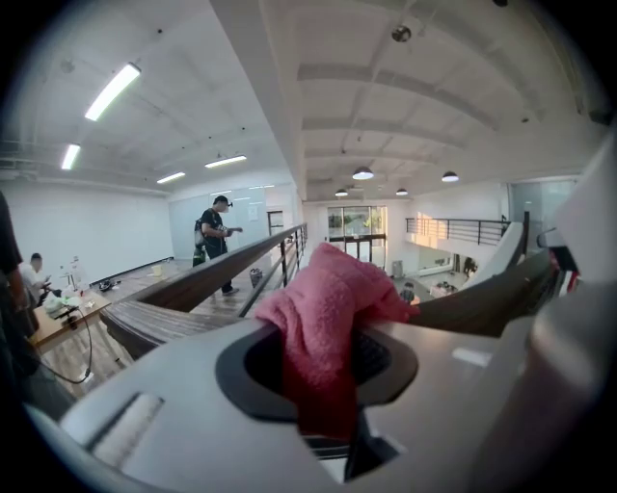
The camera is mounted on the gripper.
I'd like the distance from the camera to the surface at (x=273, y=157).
4.25 meters
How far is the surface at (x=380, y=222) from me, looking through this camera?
7.82 meters
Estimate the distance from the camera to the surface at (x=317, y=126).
3.10 meters
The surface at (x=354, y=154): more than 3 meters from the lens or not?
Yes
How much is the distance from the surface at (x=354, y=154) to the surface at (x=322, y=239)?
4.41 meters
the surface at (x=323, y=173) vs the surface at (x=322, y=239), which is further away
The surface at (x=322, y=239)
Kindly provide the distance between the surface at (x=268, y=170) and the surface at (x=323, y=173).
2.95 meters
